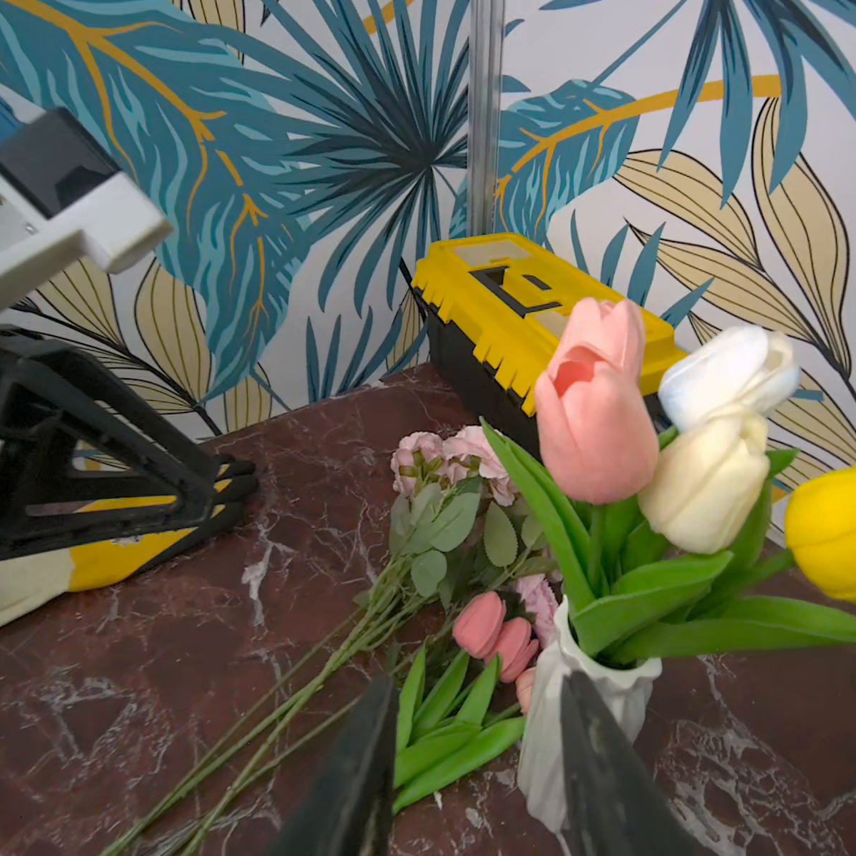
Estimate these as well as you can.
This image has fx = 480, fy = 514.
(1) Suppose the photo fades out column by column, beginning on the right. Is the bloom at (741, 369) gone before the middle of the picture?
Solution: Yes.
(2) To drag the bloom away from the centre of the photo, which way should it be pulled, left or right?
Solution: Right.
